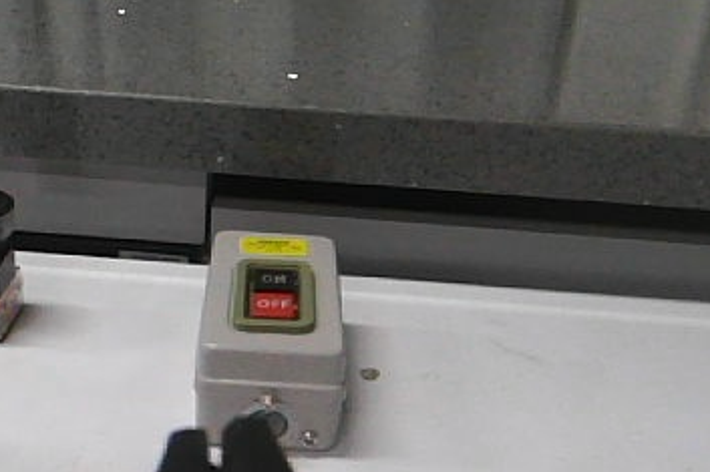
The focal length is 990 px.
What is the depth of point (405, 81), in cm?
53.6
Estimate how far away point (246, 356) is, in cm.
37.9
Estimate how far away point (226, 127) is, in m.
0.496
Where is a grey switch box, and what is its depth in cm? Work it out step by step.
Pixel: (272, 354)
Opposite edges: (199, 337), (342, 344)
Apparent size = √((342 − 199)² + (344 − 337)²) = 143 px
Real size ≈ 5.5 cm
Depth = focal length × real size ÷ apparent size = 990 × 5.5 ÷ 143 = 38.1 cm
